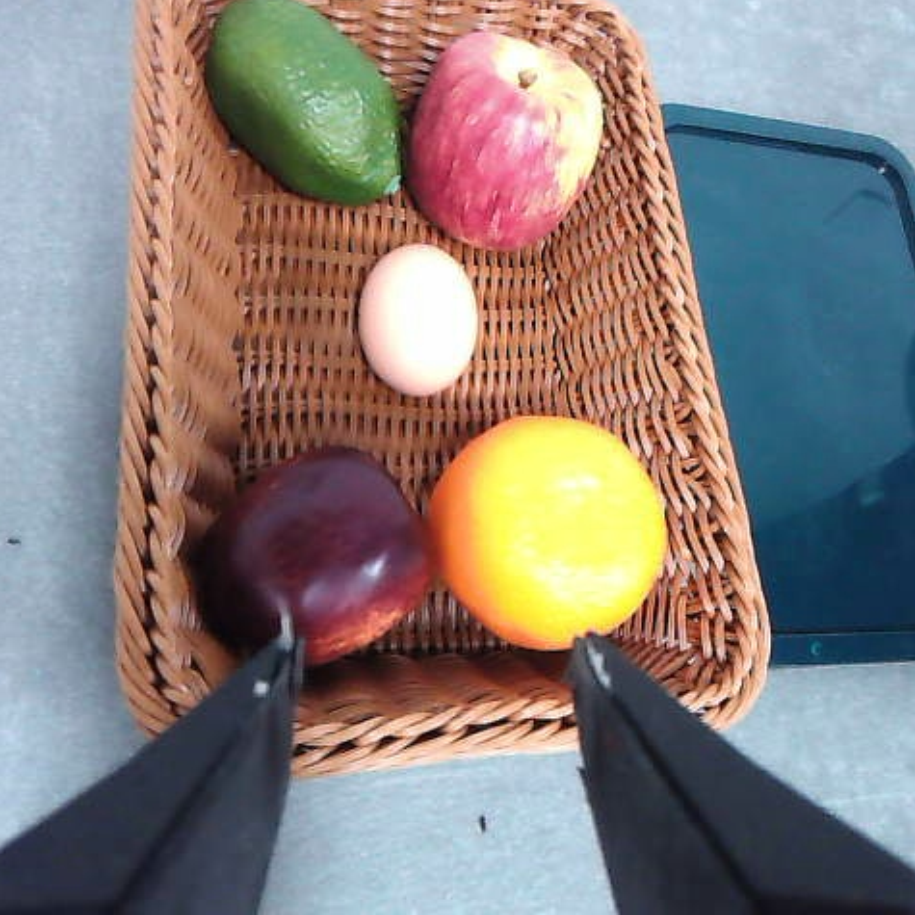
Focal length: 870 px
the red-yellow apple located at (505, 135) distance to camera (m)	0.306
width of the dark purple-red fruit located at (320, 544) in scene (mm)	67
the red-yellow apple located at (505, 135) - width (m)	0.067
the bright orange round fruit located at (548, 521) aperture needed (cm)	7.2
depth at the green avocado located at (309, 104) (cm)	30.8
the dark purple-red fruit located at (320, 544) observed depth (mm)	244
